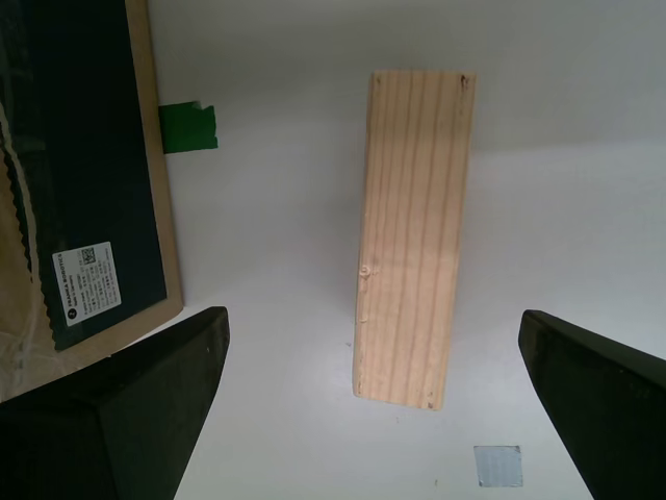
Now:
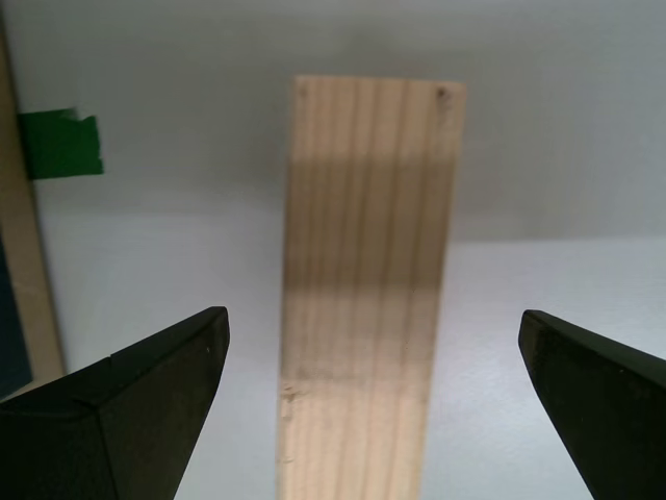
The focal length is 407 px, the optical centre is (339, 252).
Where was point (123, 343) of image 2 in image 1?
[225, 274]
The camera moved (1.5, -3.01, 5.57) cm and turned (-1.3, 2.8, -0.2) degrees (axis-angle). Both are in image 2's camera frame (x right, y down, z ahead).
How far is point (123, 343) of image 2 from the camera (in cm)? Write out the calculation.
Same point in image 1: (225, 274)
Lens distortion: small
With the camera's turn undone = (225, 274) rotated by (1.3, -2.8, 0.2) degrees = (203, 265)
Shift in x = 203 − 123 = 80 px
Pixels from centre = 203 − 339 = -136 px
Depth = (focal length × move right − pixels from centre × move ahead) ÷ shift = (407 × 1.5 − (-136) × 5.57) ÷ 80 = (610.5 − (-757.52)) ÷ 80 = 1368.02 ÷ 80 = 17.1 cm
